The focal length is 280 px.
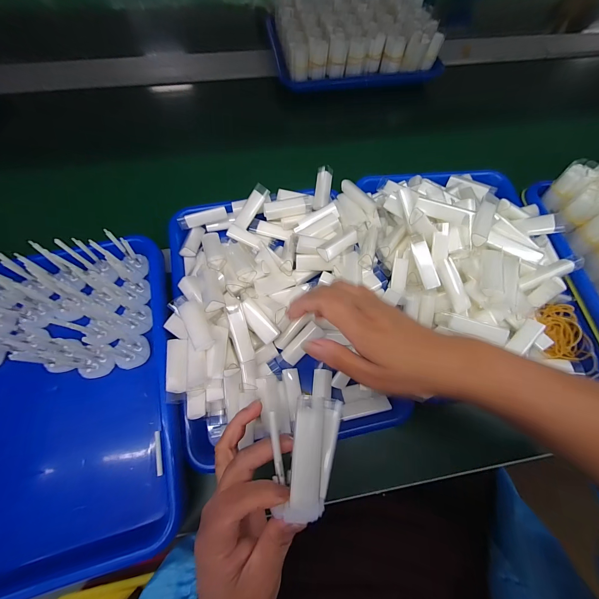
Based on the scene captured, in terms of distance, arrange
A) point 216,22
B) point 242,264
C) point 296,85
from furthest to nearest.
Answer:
point 216,22, point 296,85, point 242,264

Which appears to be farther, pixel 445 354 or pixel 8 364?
pixel 8 364

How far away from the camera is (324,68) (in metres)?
0.523

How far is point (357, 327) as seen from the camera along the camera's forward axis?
0.674 ft

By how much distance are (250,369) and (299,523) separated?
0.156m

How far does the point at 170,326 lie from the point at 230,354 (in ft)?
0.242

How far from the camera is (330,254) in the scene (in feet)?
1.096

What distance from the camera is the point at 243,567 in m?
0.176

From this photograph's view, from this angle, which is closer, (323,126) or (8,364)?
(8,364)

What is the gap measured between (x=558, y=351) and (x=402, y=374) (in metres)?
0.267

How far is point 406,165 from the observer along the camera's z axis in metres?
0.744

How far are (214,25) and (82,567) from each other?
259.6cm

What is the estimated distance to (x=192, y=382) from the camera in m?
0.270

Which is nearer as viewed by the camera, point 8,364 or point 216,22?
point 8,364

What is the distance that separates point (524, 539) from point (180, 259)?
1.602ft

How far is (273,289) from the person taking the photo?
33.8 centimetres

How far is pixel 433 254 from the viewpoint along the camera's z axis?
1.065 feet

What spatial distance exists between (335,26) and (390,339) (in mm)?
608

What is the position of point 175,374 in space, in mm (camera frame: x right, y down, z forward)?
(-128, 77, 287)

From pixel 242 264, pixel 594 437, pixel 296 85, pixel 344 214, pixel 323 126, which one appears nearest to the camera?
pixel 594 437

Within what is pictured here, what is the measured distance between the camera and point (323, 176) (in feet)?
1.326

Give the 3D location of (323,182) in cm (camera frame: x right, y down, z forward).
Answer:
(3.5, -17.0, 40.2)

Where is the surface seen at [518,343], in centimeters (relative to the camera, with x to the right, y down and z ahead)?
(23.6, 4.7, 30.0)
